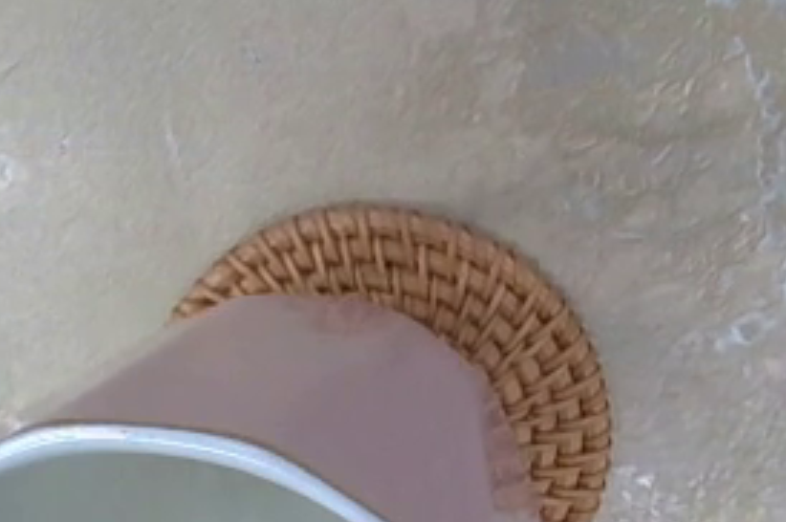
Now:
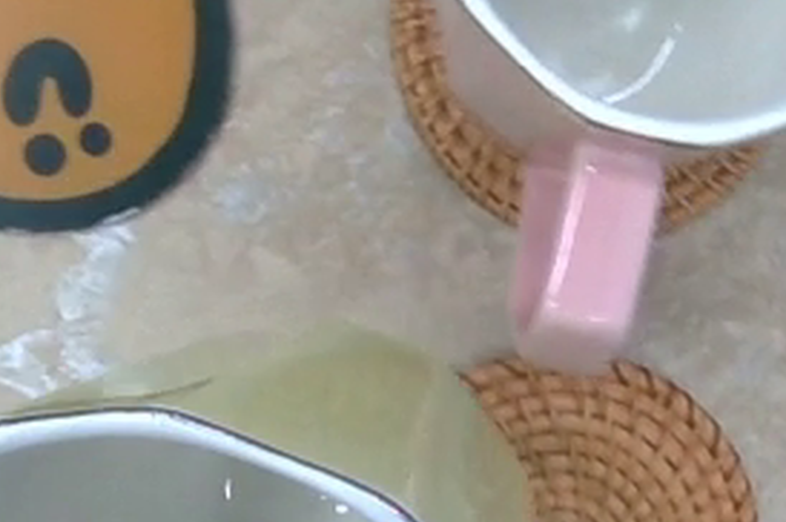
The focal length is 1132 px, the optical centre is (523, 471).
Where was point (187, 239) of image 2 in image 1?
out of view
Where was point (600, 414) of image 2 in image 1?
out of view
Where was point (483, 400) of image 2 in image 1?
out of view
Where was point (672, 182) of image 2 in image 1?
out of view
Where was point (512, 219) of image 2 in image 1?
out of view
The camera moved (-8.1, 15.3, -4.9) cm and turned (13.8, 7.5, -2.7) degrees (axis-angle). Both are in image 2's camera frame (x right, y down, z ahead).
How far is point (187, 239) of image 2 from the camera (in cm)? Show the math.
In image 1: out of view, so can't triangulate
Depth ≈ 27.1 cm
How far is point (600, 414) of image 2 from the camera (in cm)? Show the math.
In image 1: out of view, so can't triangulate
Depth ≈ 28.5 cm
